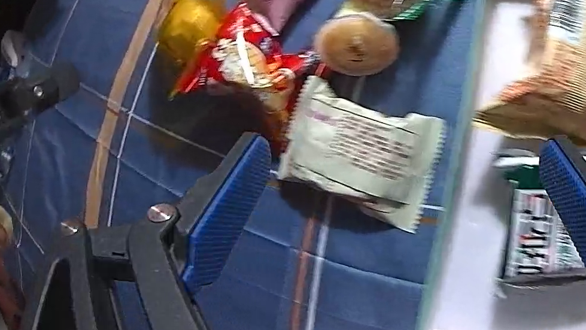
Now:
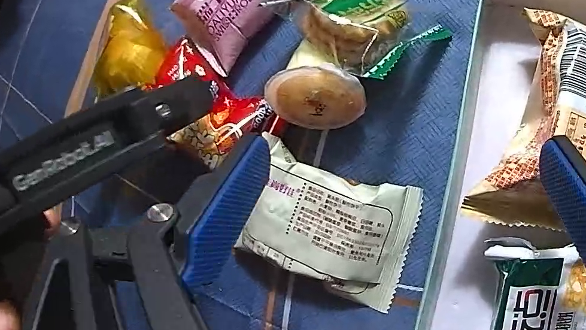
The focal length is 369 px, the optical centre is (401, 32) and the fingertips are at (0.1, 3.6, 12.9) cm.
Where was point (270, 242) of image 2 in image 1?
[314, 166]
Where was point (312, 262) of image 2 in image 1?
[350, 181]
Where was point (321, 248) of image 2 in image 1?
[359, 168]
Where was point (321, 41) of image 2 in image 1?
out of view
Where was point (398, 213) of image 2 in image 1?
[424, 139]
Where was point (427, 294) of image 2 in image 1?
[446, 217]
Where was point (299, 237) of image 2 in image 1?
[340, 159]
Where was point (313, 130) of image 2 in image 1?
[353, 76]
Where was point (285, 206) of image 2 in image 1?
[328, 134]
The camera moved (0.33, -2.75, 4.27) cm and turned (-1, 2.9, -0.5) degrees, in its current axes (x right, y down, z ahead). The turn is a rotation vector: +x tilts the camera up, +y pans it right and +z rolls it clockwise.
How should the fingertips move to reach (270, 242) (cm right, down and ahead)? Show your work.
In image 1: (314, 166)
Lens distortion: too large to triangulate
Estimated depth ~ 14.2 cm
Right of the camera ~ -6.0 cm
Down from the camera ~ 9.6 cm
From the fingertips = (right, down, depth) - fingertips = (-6.0, 9.6, 14.2) - (0.1, 3.6, 12.9) = (-6.1, 6.0, 1.3) cm
Would the fingertips close on that exact spot? no
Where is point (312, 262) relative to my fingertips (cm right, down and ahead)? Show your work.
In image 1: (350, 181)
Lens distortion: too large to triangulate
Estimated depth ~ 13.7 cm
Right of the camera ~ -3.9 cm
Down from the camera ~ 10.2 cm
From the fingertips = (right, down, depth) - fingertips = (-3.9, 10.2, 13.7) - (0.1, 3.6, 12.9) = (-4.0, 6.6, 0.8) cm
Would the fingertips close on that exact spot? no
